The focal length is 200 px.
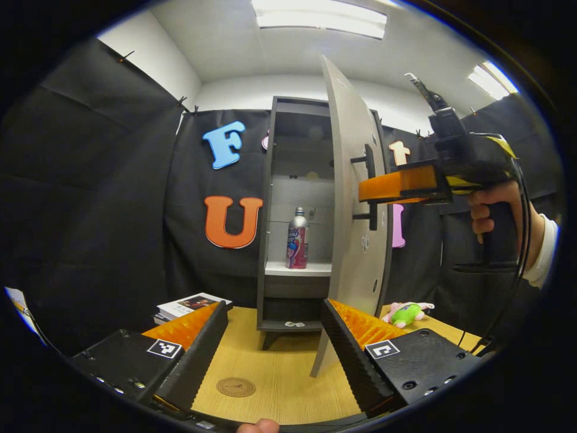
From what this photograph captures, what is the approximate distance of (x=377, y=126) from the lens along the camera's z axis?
55.3 cm

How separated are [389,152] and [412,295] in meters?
1.060

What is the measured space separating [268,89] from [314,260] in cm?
172.7

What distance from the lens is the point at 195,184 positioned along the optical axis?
92.3cm

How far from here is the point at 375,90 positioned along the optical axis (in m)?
1.279

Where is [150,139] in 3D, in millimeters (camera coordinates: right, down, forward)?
(-694, -446, 716)

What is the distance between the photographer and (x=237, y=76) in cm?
144.9

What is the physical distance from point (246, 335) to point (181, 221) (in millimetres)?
690

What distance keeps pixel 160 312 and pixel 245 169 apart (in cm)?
84.9

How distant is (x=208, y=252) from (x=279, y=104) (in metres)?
0.801

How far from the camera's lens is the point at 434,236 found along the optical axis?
101.1 centimetres

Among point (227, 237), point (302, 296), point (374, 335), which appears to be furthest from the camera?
point (227, 237)

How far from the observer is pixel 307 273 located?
0.478 m

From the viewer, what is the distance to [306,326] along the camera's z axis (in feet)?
1.545

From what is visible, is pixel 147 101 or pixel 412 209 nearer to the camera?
pixel 147 101

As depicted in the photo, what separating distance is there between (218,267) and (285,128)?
30.50 inches

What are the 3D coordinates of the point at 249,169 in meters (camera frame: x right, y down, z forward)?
(-0.203, -0.279, 0.971)

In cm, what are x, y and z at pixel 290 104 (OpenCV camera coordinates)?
(1.1, -43.2, 55.0)

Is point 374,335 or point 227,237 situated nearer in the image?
point 374,335

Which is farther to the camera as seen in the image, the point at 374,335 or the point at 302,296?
the point at 302,296

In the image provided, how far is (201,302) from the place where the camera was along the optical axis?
1.916 ft

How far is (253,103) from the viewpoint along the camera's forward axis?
140.1cm

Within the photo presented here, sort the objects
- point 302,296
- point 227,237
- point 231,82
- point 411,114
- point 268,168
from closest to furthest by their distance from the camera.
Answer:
point 268,168 < point 302,296 < point 227,237 < point 411,114 < point 231,82
